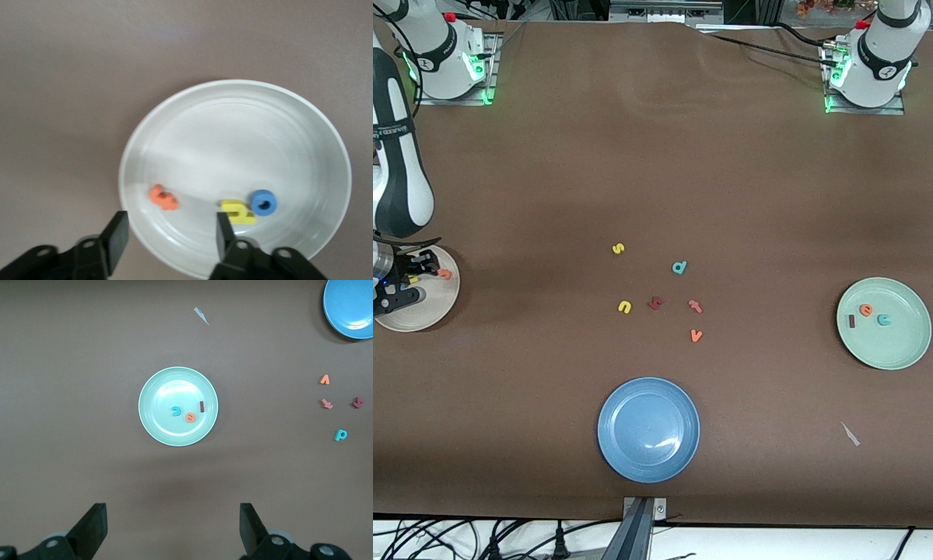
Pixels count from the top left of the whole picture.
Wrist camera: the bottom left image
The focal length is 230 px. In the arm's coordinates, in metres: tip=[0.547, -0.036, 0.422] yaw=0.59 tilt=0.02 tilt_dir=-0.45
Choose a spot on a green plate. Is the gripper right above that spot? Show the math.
Green plate: at (169, 391)
Spot straight below the gripper: (182, 429)
Gap right in the picture ≈ -0.031 m
Gap up in the picture ≈ 0.096 m
Picture right, in the arm's axes = (cos(yaw), sin(yaw)) = (cos(0.59), sin(0.59)) = (0.831, 0.556)
Picture up, in the arm's axes = (-sin(yaw), cos(yaw)) = (-0.556, 0.831)
Move = gap right × picture right + gap up × picture up = -0.031 × (0.831, 0.556) + 0.096 × (-0.556, 0.831) = (-0.079, 0.063) m
New position = tip + move = (0.547, -0.036) + (-0.079, 0.063) = (0.468, 0.027) m
Distance to move = √((-0.079)² + 0.063²) = 0.101 m
Lined up (within 0.02 m)? 0.101 ≥ 0.02, so no
